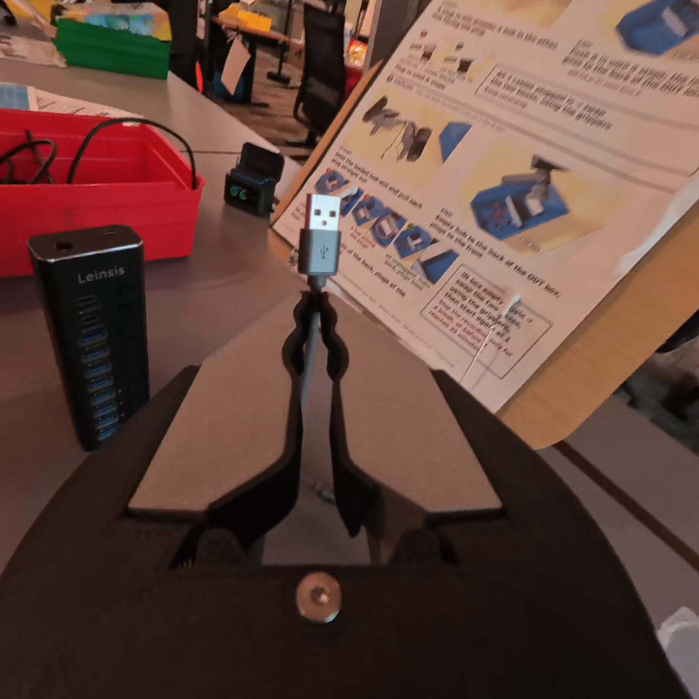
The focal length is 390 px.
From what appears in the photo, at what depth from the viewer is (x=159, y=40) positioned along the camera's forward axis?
3.300 feet

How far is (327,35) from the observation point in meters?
2.187

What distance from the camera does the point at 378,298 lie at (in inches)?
13.64

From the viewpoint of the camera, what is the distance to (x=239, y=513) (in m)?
0.065

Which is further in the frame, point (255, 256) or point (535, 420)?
point (255, 256)

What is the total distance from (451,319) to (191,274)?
317mm

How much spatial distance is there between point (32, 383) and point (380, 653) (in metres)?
0.362

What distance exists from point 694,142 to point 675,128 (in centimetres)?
1.5

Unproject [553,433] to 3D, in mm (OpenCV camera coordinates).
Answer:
(142, 58, 290)

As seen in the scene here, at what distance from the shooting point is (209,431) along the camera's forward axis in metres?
0.077

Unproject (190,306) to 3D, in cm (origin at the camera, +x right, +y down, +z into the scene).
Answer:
(-18.0, -5.0, 41.9)

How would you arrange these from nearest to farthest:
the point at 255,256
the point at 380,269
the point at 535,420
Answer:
the point at 535,420
the point at 380,269
the point at 255,256

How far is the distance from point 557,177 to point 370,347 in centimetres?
27.6

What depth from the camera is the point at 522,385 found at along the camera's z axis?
29.8cm

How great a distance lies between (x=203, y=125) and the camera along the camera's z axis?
2.863 ft

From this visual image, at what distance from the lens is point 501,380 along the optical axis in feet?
0.990

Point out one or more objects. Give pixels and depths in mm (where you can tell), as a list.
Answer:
- grey USB cable (311, 349)
- instruction sheet (554, 170): 299 mm
- black USB hub (93, 334): 212 mm
- red bin (21, 215): 326 mm

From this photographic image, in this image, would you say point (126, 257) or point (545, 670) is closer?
point (545, 670)
